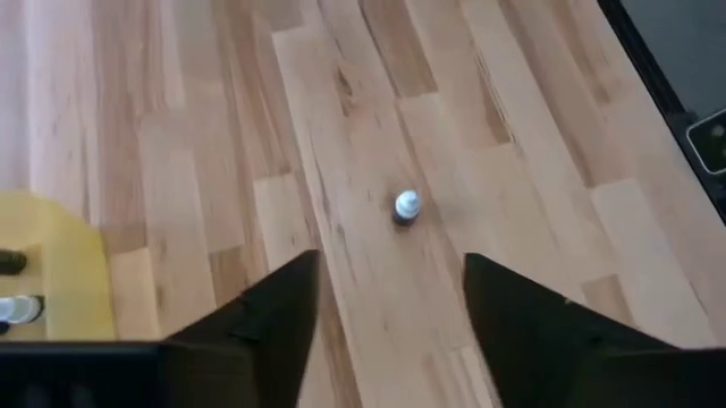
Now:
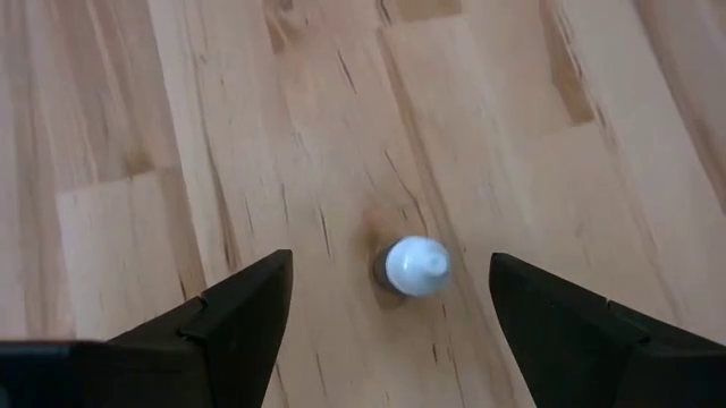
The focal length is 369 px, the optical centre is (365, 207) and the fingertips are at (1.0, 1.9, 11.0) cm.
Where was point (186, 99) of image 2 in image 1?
[305, 139]
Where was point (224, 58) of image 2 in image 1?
[320, 120]
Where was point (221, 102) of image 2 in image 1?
[320, 140]
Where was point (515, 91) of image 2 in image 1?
[466, 128]
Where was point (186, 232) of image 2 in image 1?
[307, 198]
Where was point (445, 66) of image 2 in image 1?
[428, 118]
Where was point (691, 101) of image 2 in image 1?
[569, 130]
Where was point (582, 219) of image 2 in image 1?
[502, 191]
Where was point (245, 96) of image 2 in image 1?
[331, 137]
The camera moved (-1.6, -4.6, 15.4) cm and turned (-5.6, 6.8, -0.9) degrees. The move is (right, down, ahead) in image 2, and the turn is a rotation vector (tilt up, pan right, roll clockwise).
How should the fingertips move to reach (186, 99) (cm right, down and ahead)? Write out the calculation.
Same point in image 1: (305, 139)
Lens distortion: small
With the camera's turn undone = (305, 139) rotated by (5.6, -6.8, 0.9) degrees = (258, 97)
Disparity in x = 258 − 186 = 72 px
Pixels from centre = 258 − 365 = -107 px
Depth = (focal length × move right − pixels from centre × move ahead) / disparity = (369 × (-1.6) − (-107) × 15.4) / 72 = (-590.4 − (-1647.8)) / 72 = 1057.4 / 72 = 14.7 cm
Right of the camera = (x − centre x) × depth / focal length = (186 − 365) × 14.7 / 369 = -7.1 cm
Down from the camera = (y − centre y) × depth / focal length = (99 − 207) × 14.7 / 369 = -4.3 cm
Offset = (right, down, depth) − fingertips = (-7.1, -4.3, 14.7) − (1.0, 1.9, 11.0) = (-8.1, -6.2, 3.7) cm
Is that point where the fingertips would close? no
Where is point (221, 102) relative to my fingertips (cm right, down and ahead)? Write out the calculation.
Same point in image 1: (320, 140)
Lens distortion: small
With the camera's turn undone = (320, 140) rotated by (5.6, -6.8, 0.9) degrees = (274, 99)
Disparity in x = 274 − 221 = 53 px
Pixels from centre = 274 − 365 = -91 px
Depth = (focal length × move right − pixels from centre × move ahead) / disparity = (369 × (-1.6) − (-91) × 15.4) / 53 = (-590.4 − (-1401.4)) / 53 = 811 / 53 = 15.3 cm
Right of the camera = (x − centre x) × depth / focal length = (221 − 365) × 15.3 / 369 = -6.0 cm
Down from the camera = (y − centre y) × depth / focal length = (102 − 207) × 15.3 / 369 = -4.4 cm
Offset = (right, down, depth) − fingertips = (-6.0, -4.4, 15.3) − (1.0, 1.9, 11.0) = (-7.0, -6.3, 4.3) cm
Is that point where the fingertips would close? no
